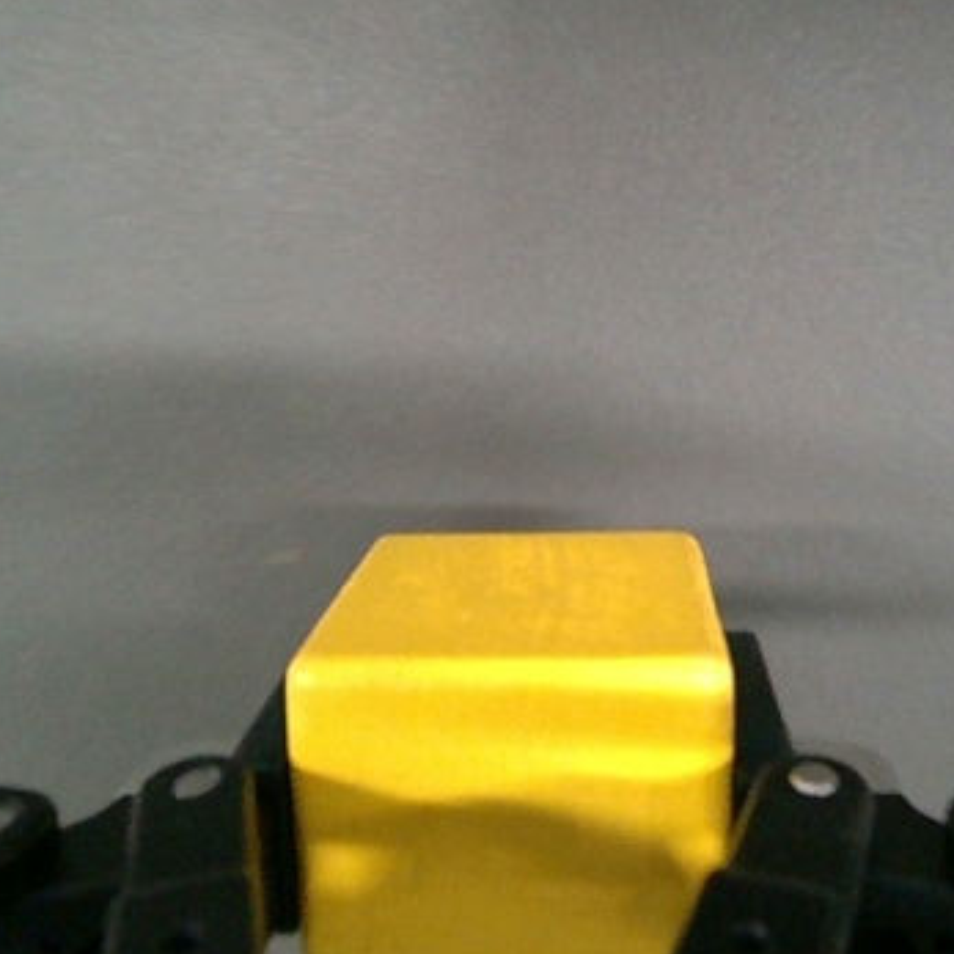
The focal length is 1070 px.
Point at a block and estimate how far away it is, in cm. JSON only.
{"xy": [509, 718], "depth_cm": 11.0}
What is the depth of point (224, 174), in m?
0.214
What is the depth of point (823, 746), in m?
0.221
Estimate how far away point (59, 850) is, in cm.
11.1
